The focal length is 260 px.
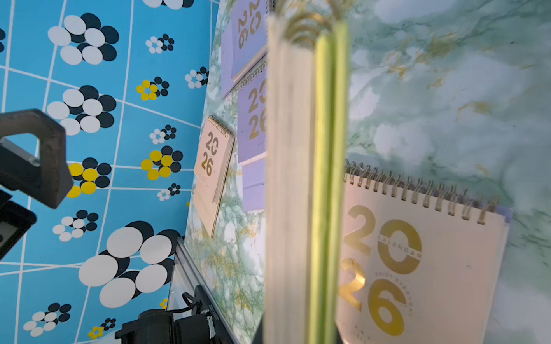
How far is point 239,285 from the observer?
0.427 meters

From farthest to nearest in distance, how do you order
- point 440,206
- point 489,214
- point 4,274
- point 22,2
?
point 4,274
point 22,2
point 440,206
point 489,214

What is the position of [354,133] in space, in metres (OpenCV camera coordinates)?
(0.083, -0.038, 0.264)

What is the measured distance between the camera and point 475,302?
16.2cm

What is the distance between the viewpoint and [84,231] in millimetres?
643

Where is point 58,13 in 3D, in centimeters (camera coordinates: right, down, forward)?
(-43.6, -30.0, 53.9)

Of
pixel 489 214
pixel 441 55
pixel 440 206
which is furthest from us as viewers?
pixel 441 55

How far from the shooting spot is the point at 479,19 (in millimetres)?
180

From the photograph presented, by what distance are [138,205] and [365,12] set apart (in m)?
0.661

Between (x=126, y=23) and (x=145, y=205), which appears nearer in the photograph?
(x=126, y=23)

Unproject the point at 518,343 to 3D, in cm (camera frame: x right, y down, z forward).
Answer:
(14.5, 9.5, 15.1)

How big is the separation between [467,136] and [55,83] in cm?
72.2

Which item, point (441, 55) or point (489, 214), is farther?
point (441, 55)

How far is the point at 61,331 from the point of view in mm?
669

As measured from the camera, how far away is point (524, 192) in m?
0.154

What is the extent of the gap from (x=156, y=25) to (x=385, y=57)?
1.946ft

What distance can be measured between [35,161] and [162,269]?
669mm

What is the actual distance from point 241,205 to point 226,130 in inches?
5.77

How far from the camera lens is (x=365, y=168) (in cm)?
25.2

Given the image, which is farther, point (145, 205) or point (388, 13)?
point (145, 205)

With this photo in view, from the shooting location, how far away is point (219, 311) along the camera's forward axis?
1.585 feet

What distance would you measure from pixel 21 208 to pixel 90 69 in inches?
20.57

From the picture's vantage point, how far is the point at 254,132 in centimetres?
40.9
